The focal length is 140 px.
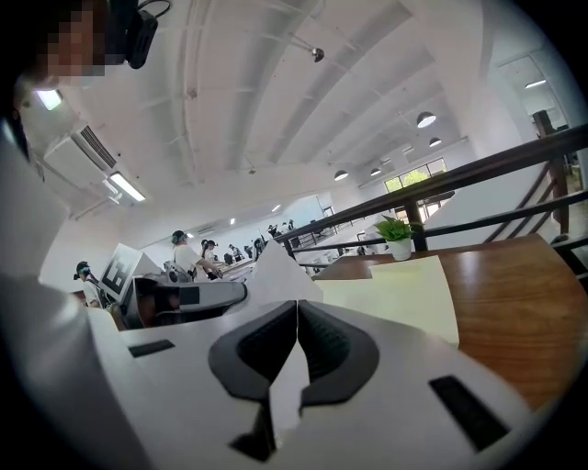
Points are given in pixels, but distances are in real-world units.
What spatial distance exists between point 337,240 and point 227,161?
476.5 cm

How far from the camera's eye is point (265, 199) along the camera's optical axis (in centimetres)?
429.2

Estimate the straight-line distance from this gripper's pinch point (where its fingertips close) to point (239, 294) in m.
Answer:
0.08

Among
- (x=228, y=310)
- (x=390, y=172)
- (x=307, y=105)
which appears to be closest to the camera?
(x=228, y=310)

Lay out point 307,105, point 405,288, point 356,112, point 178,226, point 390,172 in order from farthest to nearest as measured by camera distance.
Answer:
point 390,172 → point 178,226 → point 356,112 → point 307,105 → point 405,288

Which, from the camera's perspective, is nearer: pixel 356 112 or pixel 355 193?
pixel 356 112

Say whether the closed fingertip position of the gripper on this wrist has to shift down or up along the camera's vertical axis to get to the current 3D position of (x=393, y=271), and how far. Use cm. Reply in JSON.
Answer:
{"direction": "down", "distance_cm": 7.2}

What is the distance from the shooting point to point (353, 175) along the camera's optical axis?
5.65 m

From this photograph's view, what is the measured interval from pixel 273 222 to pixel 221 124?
3663mm

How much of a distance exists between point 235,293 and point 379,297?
0.40 m

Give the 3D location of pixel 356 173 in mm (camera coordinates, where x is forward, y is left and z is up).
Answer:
(5741, -2714, 2711)

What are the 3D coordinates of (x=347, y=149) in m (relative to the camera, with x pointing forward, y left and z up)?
(4.553, -1.888, 3.155)

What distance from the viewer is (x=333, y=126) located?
10.978ft

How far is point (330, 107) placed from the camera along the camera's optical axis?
2.68 metres

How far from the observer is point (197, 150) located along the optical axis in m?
2.35

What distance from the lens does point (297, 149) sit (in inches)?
158.75

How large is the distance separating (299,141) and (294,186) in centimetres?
148.6

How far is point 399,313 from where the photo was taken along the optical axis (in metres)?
0.26

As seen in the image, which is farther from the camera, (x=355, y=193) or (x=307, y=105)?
(x=355, y=193)

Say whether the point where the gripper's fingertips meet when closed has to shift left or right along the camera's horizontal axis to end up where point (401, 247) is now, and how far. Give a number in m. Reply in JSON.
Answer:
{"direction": "right", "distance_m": 0.421}

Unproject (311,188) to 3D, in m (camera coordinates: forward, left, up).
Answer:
(4.912, -0.541, 1.643)

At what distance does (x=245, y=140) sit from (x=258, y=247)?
2625 millimetres

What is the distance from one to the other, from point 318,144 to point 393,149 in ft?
10.16

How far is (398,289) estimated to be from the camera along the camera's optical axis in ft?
1.13

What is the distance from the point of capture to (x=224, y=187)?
3.79m

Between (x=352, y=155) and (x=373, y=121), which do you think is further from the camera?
(x=352, y=155)

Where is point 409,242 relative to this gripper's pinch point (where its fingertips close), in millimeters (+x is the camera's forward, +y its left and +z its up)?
(360, -455, 16)
